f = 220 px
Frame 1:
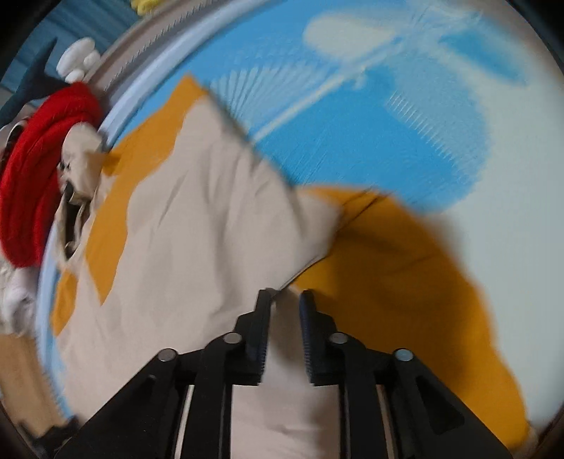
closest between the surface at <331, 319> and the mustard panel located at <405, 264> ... surface at <331, 319>
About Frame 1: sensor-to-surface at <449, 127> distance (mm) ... 124
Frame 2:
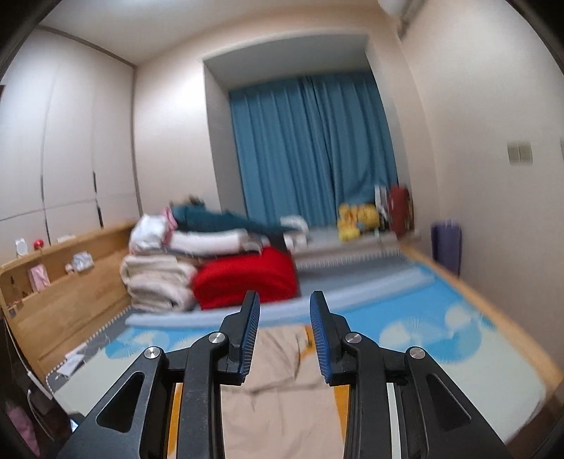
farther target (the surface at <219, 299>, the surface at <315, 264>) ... surface at <315, 264>
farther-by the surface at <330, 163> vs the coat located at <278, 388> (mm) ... 1482
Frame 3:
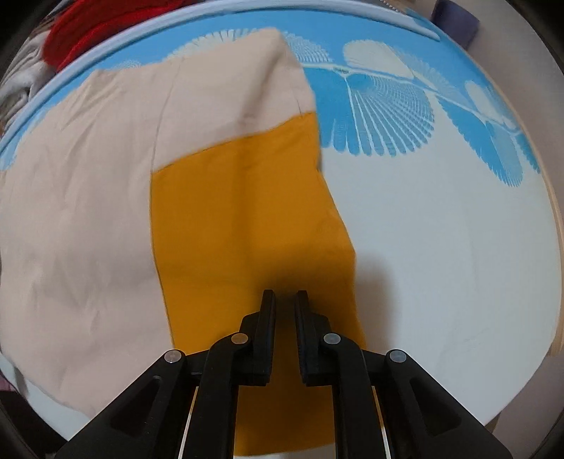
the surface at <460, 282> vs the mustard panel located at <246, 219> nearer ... mustard panel located at <246, 219>
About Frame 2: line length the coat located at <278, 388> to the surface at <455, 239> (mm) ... 1374
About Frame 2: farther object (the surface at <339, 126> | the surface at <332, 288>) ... surface at <339, 126>
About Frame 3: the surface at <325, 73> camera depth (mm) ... 220
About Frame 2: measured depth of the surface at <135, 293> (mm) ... 1189
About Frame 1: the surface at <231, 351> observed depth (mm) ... 71
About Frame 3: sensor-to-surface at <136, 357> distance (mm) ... 135
